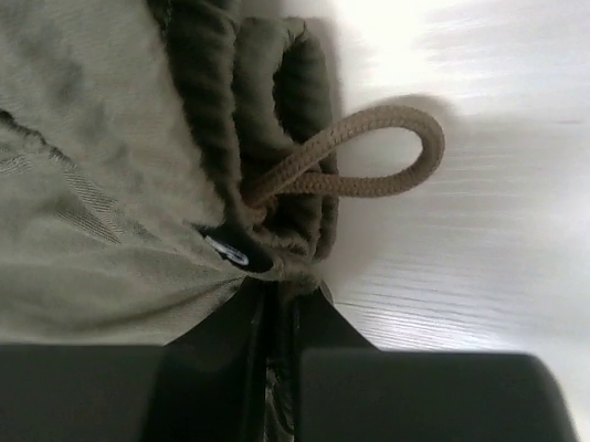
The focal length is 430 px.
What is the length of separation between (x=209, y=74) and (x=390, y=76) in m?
0.045

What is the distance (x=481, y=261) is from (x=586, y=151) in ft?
0.147

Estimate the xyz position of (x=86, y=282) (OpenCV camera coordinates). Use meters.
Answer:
(-0.080, 0.023, 0.167)

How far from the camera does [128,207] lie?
11.9 cm

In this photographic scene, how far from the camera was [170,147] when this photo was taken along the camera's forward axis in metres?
0.096

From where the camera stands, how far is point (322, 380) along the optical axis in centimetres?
3.6

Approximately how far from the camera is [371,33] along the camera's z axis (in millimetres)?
102

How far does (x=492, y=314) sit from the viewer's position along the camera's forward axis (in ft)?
0.480

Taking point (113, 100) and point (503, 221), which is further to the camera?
point (503, 221)

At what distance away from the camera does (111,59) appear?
9.1 centimetres

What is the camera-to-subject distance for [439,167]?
0.118m

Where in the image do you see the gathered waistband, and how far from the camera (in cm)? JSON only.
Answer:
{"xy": [272, 136], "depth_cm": 10.3}

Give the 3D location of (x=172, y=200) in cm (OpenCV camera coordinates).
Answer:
(-2.9, -0.5, 10.2)

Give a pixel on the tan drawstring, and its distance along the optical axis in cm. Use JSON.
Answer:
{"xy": [376, 159], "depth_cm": 11.9}

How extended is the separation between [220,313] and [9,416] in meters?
0.066

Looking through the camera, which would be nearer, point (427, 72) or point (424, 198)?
point (427, 72)

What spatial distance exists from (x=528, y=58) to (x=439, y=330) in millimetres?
102

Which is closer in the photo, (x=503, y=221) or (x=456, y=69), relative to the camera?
(x=456, y=69)

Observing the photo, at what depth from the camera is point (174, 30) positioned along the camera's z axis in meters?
0.094
